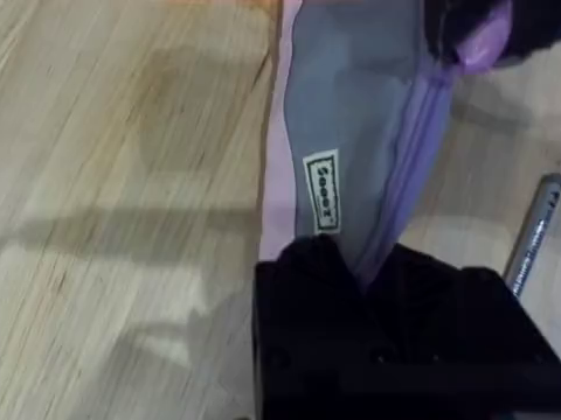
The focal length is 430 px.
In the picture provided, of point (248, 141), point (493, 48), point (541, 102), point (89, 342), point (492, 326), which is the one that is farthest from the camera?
point (541, 102)

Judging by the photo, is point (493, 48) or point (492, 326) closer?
point (492, 326)

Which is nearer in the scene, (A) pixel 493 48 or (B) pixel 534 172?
(A) pixel 493 48

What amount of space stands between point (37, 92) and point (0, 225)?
80 mm

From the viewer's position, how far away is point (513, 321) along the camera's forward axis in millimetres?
115

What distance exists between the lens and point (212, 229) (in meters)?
0.248

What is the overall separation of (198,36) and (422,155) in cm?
16.9

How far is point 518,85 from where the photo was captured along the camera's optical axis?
0.307 metres

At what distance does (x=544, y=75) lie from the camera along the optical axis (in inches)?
12.30

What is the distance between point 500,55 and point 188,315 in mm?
190

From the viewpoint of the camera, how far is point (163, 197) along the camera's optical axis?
0.802ft

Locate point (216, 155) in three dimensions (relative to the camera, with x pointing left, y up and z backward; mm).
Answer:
(39, 33, -255)

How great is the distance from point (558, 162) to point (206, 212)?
0.788 feet

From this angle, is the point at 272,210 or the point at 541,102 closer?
the point at 272,210

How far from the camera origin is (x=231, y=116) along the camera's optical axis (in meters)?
0.261

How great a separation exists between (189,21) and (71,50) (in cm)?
7.3

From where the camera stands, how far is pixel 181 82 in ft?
0.843

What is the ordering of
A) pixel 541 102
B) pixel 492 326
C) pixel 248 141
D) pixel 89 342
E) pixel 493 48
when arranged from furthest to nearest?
1. pixel 541 102
2. pixel 248 141
3. pixel 89 342
4. pixel 493 48
5. pixel 492 326

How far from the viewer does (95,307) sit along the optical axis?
8.97 inches

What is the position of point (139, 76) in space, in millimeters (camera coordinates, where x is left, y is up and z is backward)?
(85, 81, -252)

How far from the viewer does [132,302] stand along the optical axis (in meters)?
0.233

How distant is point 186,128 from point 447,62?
0.478 ft

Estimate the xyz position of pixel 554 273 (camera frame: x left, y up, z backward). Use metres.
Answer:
(-0.177, -0.041, -0.291)
